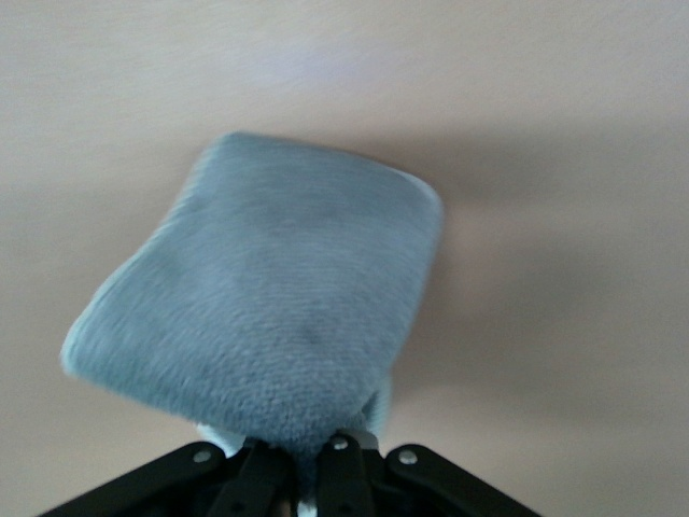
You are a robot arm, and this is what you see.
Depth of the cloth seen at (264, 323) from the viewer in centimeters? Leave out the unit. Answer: 12.4
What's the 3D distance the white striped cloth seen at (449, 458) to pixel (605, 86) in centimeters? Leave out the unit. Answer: white striped cloth not visible
